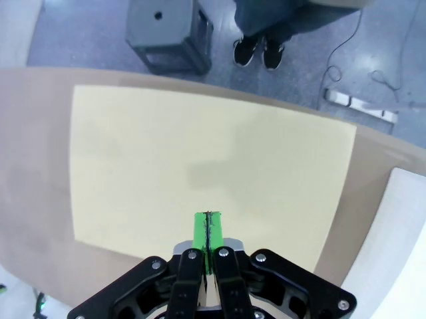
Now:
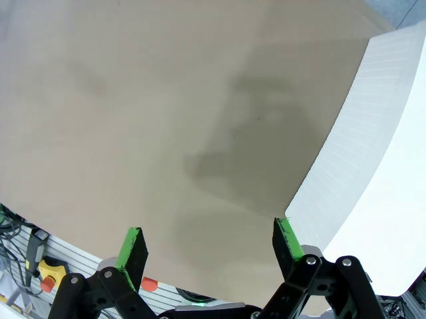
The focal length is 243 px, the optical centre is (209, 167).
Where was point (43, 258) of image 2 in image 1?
out of view
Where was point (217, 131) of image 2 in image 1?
hidden
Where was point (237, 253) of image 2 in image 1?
out of view
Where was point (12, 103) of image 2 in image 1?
[98, 263]
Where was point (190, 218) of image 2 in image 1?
out of view
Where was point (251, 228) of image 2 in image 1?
out of view
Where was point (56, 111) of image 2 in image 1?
hidden
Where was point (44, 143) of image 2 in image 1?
hidden
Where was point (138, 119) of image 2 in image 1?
hidden
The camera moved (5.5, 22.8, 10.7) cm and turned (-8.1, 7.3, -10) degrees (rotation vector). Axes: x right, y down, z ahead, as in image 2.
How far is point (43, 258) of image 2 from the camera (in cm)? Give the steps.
Match in image 1: out of view, so can't triangulate
Estimated depth ~ 55.8 cm
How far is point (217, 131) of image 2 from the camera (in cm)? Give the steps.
Match in image 1: hidden, so can't triangulate
Estimated depth ~ 31.0 cm
